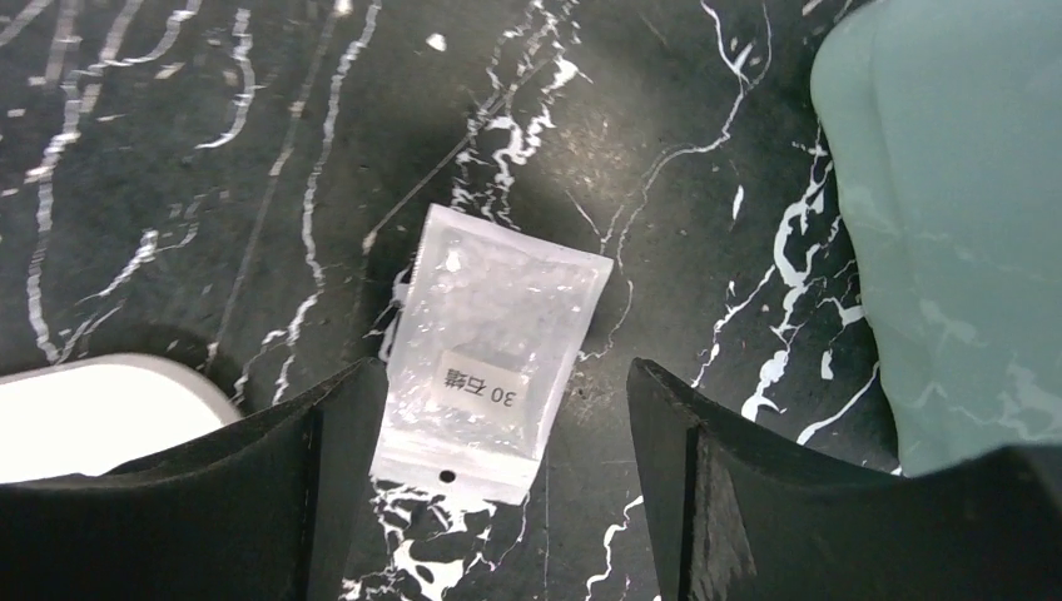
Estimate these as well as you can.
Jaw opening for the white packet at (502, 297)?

2.3 inches

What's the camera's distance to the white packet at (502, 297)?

6.9 inches

